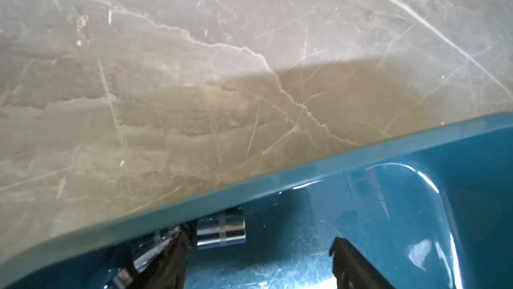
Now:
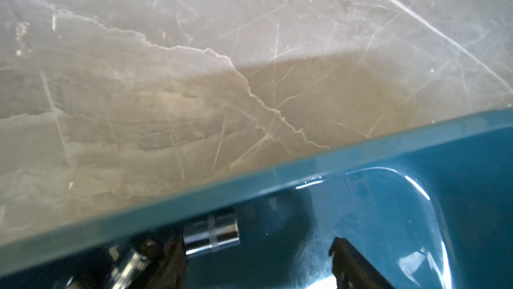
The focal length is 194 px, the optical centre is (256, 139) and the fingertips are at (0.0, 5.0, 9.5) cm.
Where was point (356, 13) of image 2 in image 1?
[377, 21]
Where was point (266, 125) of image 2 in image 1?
[294, 118]
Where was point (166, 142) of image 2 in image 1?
[206, 129]
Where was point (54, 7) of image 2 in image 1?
[110, 3]
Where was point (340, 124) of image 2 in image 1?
[359, 121]
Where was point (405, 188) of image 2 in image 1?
[416, 182]
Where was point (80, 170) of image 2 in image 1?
[131, 150]
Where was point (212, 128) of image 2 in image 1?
[247, 119]
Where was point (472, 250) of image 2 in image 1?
[475, 238]
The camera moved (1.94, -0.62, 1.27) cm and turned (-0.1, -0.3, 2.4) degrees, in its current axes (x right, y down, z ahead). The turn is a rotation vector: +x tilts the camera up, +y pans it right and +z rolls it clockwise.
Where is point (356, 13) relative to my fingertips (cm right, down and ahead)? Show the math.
Same point in image 1: (377, 21)
Lens distortion: small
Corrected for the turn = (377, 21) rotated by (0.1, 0.3, -2.4) degrees = (373, 15)
Disparity in x = 373 - 356 = 17 px
Pixels from centre = 373 - 256 = 117 px
Depth = (focal length · move right - pixels from centre · move ahead) / disparity = (194 · 1.94 - 117 · 1.27) / 17 = (376.36 - 148.59) / 17 = 227.77 / 17 = 13.4 cm
Right of the camera ≈ 6.9 cm
Down from the camera ≈ -8.1 cm
From the fingertips = (right, down, depth) - fingertips = (6.9, -8.1, 13.4) - (0.0, 5.0, 9.5) = (6.9, -13.1, 3.9) cm
If I closed now, would that point be between the fingertips? no
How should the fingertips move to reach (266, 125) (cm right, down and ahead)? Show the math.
Same point in image 1: (294, 118)
Lens distortion: small
Corrected for the turn = (294, 118) rotated by (0.1, 0.3, -2.4) degrees = (294, 116)
Disparity in x = 294 - 266 = 28 px
Pixels from centre = 294 - 256 = 38 px
Depth = (focal length · move right - pixels from centre · move ahead) / disparity = (194 · 1.94 - 38 · 1.27) / 28 = (376.36 - 48.26) / 28 = 328.1 / 28 = 11.7 cm
Right of the camera = (x - centre x) · depth / focal length = (266 - 256) · 11.7 / 194 = 0.6 cm
Down from the camera = (y - centre y) · depth / focal length = (125 - 139) · 11.7 / 194 = -0.8 cm
From the fingertips = (right, down, depth) - fingertips = (0.6, -0.8, 11.7) - (0.0, 5.0, 9.5) = (0.6, -5.8, 2.2) cm
If I closed now, would that point be between the fingertips? no
